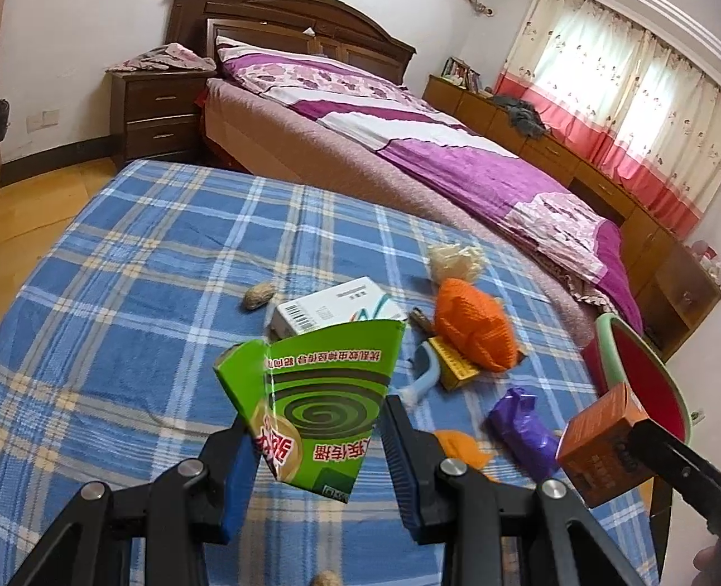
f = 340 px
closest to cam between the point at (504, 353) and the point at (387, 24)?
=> In this photo, of the point at (504, 353) and the point at (387, 24), the one closer to the camera is the point at (504, 353).
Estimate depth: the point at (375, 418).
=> Along the camera's viewing axis, the point at (375, 418) is 105 mm out.
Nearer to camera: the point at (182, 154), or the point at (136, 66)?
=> Between the point at (182, 154) and the point at (136, 66), the one closer to the camera is the point at (136, 66).
